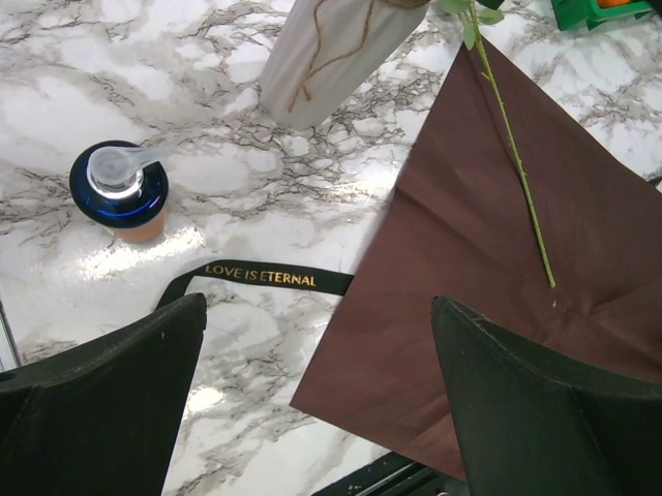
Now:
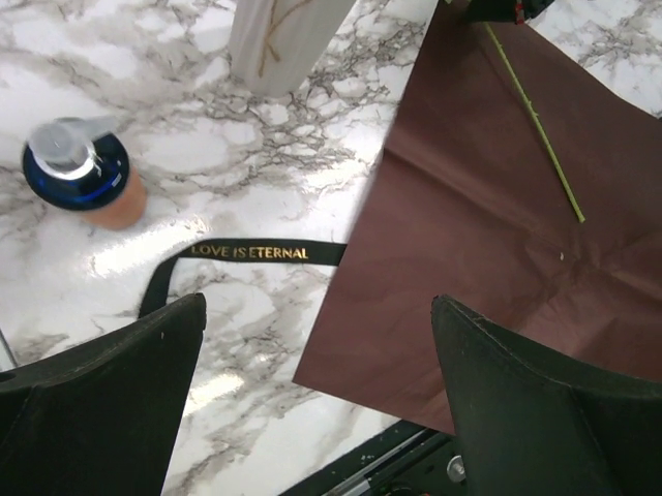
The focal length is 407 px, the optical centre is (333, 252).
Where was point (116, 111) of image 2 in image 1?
[148, 129]
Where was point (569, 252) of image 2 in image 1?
[561, 300]
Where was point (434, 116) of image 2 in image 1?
[445, 160]
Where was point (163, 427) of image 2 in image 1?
on the gripper
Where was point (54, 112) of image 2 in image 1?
[89, 125]
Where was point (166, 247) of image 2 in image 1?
[181, 264]
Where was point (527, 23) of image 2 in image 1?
[535, 82]
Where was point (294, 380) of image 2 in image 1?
[291, 404]
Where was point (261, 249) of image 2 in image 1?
[271, 273]
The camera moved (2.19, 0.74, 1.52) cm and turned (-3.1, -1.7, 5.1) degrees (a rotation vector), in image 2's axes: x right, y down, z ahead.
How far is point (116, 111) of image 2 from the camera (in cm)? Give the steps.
Same point in image 1: (148, 129)
Lens distortion: small
With the camera's turn undone = (148, 129) rotated by (3.1, 1.7, -5.1) degrees = (148, 123)
Shift in x = 148 − 116 = 32 px
Pixels from centre = 148 − 333 = -185 px
Depth = (focal length × move right − pixels from centre × move ahead) / shift = (407 × 2.19 − (-185) × 1.52) / 32 = (891.33 − (-281.2)) / 32 = 1172.53 / 32 = 36.6 cm
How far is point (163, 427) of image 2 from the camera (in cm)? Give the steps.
Same point in image 1: it moves with the camera, so can't triangulate
Estimated depth ≈ 11.4 cm
